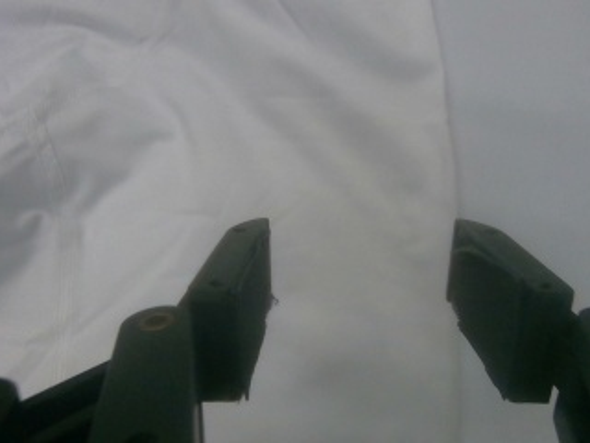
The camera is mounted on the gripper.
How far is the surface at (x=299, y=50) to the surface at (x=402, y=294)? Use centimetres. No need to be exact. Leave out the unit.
13

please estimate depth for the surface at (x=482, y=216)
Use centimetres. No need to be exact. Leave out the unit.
17

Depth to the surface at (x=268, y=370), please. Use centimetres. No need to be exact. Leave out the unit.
16

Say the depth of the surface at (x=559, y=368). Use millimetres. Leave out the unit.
66

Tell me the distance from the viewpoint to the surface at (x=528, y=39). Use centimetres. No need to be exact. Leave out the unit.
20

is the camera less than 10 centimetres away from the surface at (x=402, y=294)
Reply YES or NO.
NO

